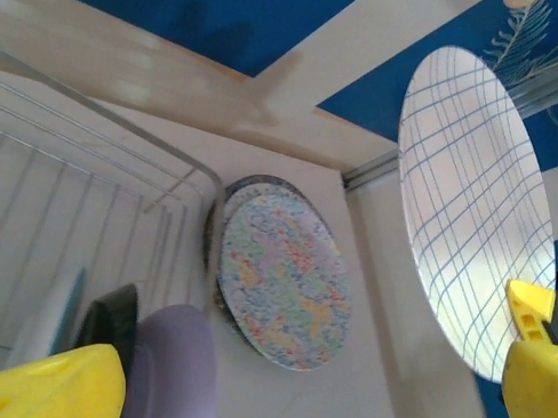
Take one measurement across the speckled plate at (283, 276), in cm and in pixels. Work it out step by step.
Actual size: about 24.9 cm
Edges: (245, 202), (325, 363)
Size in the image = sqrt((325 - 245)^2 + (363 - 202)^2) = 180 px
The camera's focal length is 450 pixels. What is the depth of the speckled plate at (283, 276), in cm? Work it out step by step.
Distance = focal length * actual size / size in the image = 450 * 24.9 / 180 = 62.2 cm
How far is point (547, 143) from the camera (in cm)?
72.7
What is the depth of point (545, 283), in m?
0.397
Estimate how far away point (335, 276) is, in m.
0.715
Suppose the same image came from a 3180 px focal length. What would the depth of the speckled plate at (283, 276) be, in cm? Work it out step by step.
Distance = focal length * actual size / size in the image = 3180 * 24.9 / 180 = 439.9 cm
